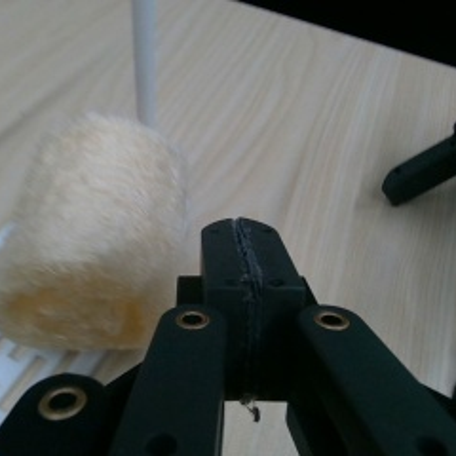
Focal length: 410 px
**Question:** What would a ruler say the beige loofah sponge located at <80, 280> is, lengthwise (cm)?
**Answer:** 8.3 cm

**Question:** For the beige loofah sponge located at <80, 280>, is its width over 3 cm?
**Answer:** Yes

